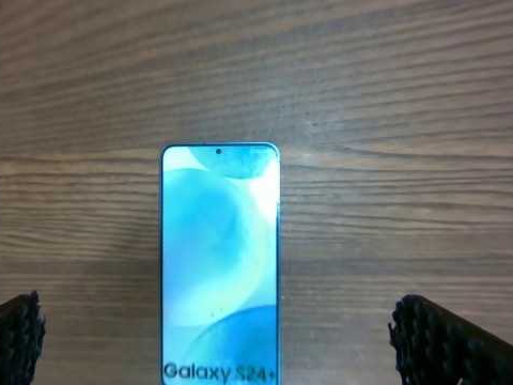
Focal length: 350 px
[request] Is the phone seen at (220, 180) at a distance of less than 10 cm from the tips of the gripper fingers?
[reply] nope
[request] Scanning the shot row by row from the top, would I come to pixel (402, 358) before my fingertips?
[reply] nope
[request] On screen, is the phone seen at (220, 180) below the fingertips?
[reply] nope
